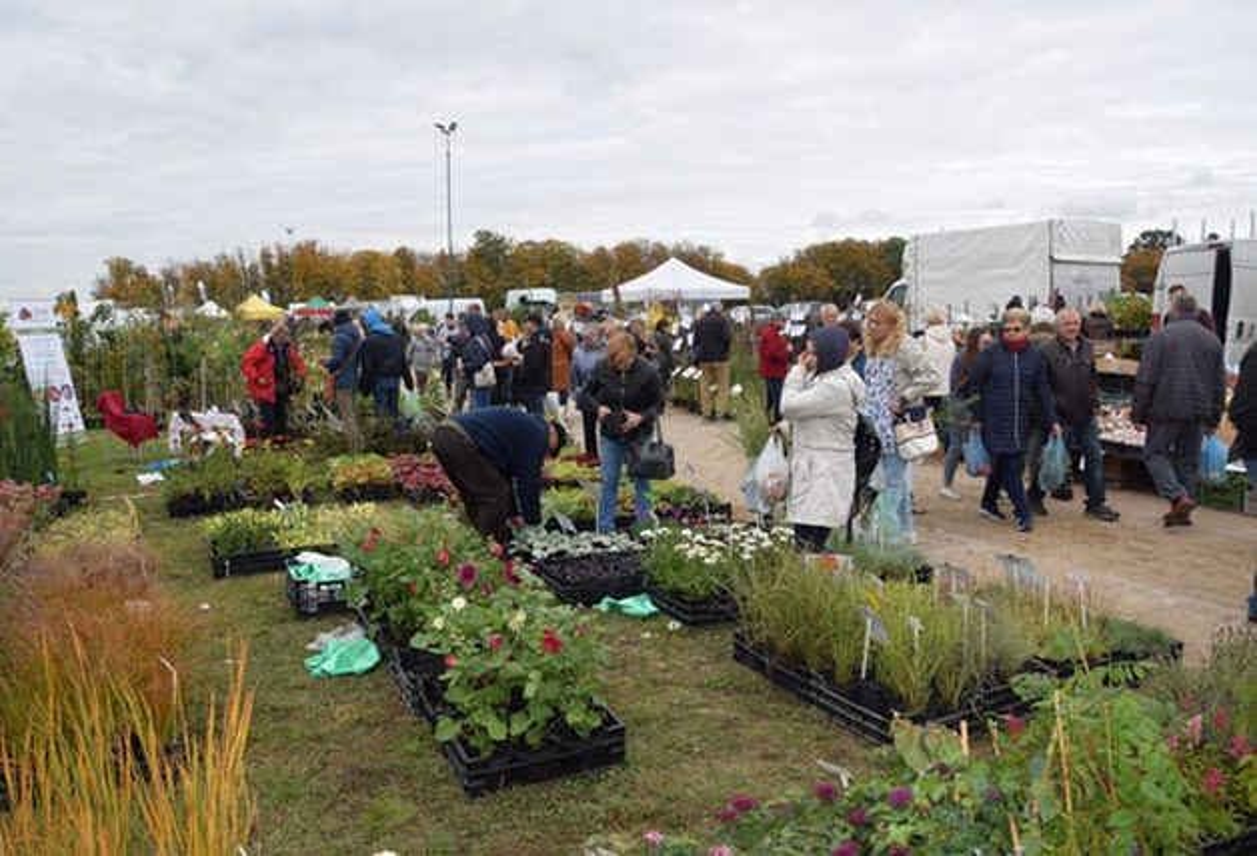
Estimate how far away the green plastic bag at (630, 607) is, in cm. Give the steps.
Edges: (594, 606), (657, 607)
Real size ≈ 37.0 cm
Size in pixels = sqrt((657 - 594)^2 + (607 - 606)^2) = 63 px
Focal length ≈ 1030 px
Depth = focal length * real size / size in pixels = 1030 * 37.0 / 63 = 604.9 cm
